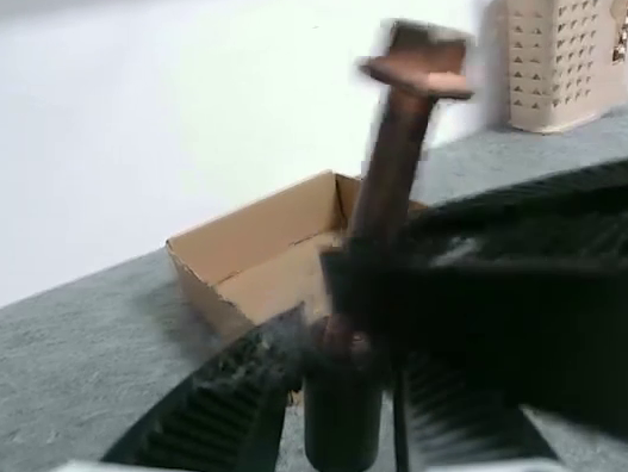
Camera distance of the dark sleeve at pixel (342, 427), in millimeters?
124 mm.
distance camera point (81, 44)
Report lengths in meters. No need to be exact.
0.41 m.
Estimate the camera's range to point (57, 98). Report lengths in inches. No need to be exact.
16 in.
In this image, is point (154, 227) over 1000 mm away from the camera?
No.
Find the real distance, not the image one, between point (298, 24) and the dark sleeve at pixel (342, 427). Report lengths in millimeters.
443 mm.
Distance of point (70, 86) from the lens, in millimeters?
419 mm.
